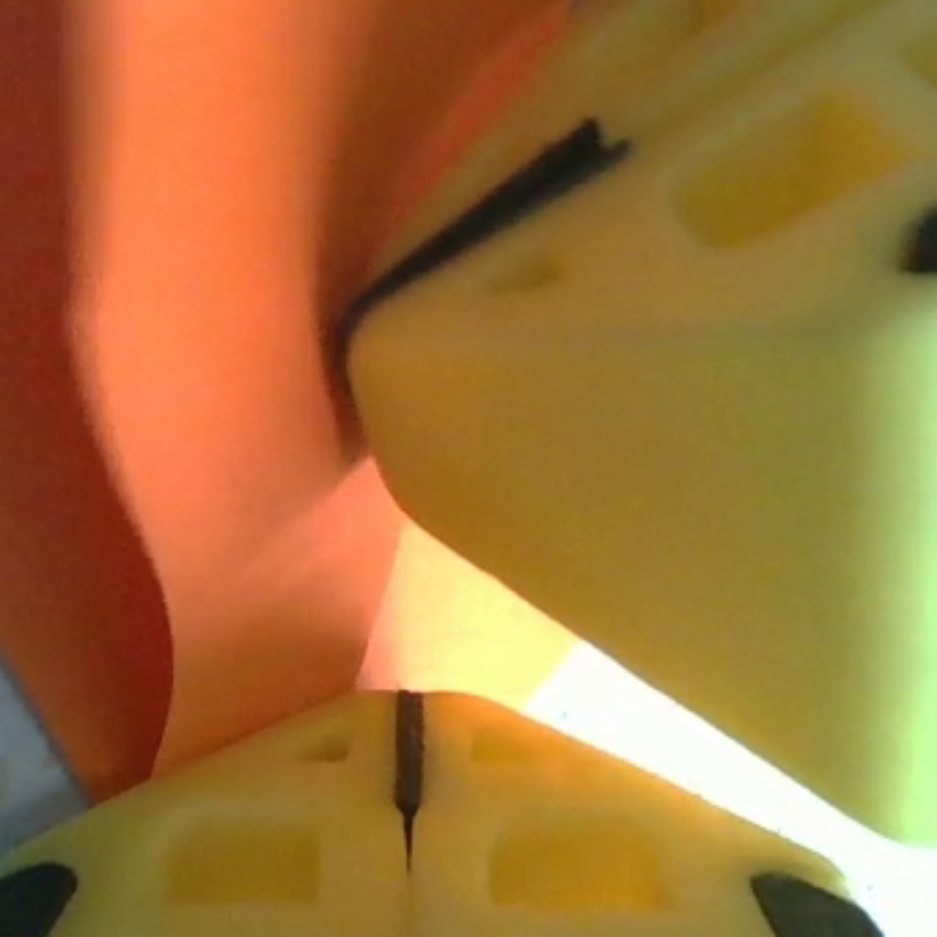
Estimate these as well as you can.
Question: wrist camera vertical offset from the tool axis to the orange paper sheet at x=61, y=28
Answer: 61 mm up

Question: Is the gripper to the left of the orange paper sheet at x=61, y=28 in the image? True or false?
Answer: false

